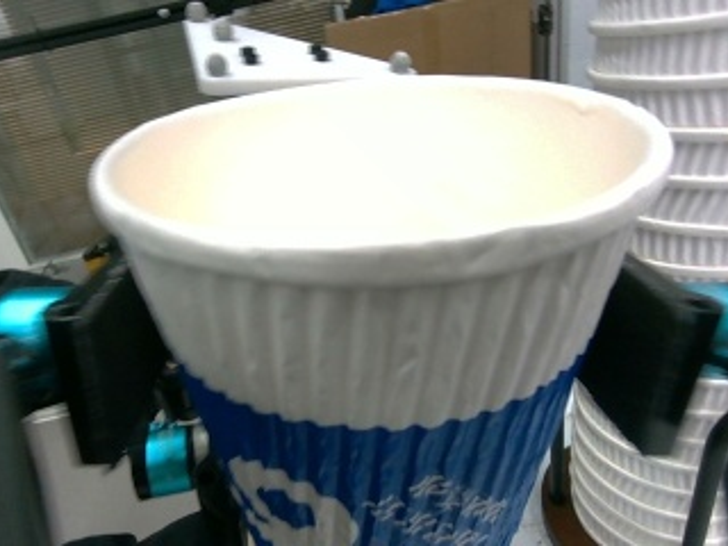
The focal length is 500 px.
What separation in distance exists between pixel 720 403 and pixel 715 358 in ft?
0.441

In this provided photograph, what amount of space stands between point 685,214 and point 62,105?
105.46 inches

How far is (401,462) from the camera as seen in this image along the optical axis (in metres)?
0.065

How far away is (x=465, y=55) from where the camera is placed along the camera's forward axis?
1.832m

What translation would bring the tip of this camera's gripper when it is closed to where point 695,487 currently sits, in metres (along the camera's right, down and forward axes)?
(0.123, 0.073, 0.081)

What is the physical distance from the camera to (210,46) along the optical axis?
145 mm

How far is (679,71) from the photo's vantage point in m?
0.147

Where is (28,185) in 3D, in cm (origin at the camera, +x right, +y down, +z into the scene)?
(-167.3, -43.8, 231.0)

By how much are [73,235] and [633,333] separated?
2899 mm

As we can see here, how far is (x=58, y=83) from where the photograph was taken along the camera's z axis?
2171 millimetres

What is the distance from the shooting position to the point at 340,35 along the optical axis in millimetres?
1749

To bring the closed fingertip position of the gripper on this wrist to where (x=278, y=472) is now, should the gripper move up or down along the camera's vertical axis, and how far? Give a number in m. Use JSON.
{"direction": "down", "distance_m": 0.022}

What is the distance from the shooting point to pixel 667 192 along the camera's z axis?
16.2 centimetres

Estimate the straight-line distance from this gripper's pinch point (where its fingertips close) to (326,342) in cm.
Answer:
5.9

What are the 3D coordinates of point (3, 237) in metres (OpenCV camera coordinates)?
(-1.795, -0.176, 2.294)

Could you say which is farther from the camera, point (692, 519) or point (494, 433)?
point (692, 519)

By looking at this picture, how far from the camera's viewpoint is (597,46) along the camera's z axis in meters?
0.172

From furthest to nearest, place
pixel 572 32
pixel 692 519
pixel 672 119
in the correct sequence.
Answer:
pixel 572 32 → pixel 692 519 → pixel 672 119

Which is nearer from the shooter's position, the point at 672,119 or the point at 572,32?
the point at 672,119

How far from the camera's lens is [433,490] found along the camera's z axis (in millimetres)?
69

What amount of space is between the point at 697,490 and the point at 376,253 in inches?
8.09

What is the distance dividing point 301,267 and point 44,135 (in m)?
2.760

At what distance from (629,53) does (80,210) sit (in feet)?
9.169

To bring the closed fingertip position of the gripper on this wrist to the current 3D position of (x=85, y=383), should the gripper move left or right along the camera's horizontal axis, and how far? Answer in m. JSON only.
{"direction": "left", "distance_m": 0.040}

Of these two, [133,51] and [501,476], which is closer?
[501,476]

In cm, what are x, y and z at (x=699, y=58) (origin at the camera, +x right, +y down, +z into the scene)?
(9.1, -5.9, 14.3)

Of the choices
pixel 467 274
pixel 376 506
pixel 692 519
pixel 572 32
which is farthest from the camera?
pixel 572 32
